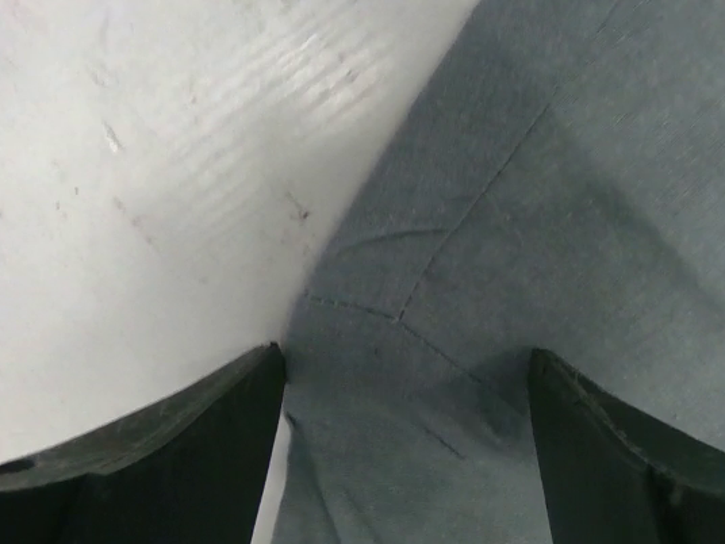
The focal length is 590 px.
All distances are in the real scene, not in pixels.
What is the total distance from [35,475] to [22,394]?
4.29 inches

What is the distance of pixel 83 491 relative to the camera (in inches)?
2.64

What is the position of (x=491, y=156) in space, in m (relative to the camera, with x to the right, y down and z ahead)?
(0.029, -0.026, 0.130)

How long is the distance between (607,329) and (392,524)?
0.085m

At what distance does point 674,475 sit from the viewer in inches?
2.60

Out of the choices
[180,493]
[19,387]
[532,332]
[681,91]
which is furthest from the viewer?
[19,387]

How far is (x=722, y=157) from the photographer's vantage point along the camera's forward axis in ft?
0.407

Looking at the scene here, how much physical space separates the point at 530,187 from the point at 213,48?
7.5 cm

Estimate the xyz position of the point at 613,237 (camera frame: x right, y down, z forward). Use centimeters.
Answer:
(5.9, -0.8, 13.3)

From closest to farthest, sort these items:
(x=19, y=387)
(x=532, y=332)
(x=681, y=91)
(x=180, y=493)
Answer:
(x=180, y=493)
(x=681, y=91)
(x=532, y=332)
(x=19, y=387)

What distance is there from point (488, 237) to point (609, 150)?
0.033 m

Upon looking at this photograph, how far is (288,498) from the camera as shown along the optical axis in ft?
0.558

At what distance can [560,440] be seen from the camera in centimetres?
10.9

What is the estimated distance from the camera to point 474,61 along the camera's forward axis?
0.123 m

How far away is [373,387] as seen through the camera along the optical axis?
0.154 meters

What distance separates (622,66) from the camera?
120 mm

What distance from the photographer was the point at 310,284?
0.146 meters

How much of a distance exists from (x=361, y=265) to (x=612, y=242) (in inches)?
2.36

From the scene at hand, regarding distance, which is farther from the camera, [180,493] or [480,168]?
[480,168]

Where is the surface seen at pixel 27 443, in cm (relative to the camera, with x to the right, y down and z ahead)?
(-9.4, 4.8, 17.3)

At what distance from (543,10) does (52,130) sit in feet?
0.361

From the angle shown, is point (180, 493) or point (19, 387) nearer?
point (180, 493)
